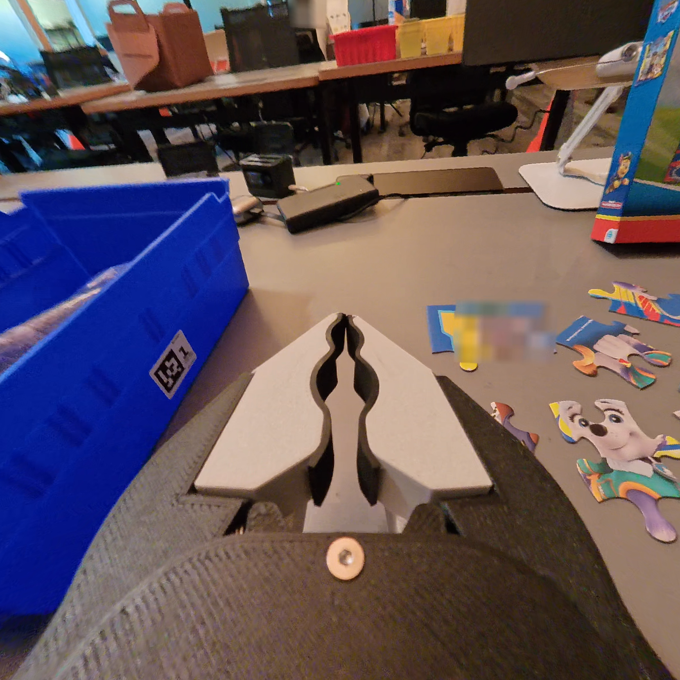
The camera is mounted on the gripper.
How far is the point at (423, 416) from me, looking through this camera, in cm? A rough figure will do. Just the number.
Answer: 8
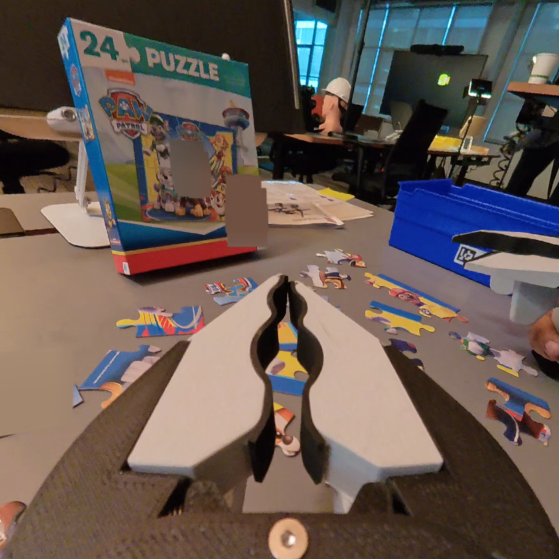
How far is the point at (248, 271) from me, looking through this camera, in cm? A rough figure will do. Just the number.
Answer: 42
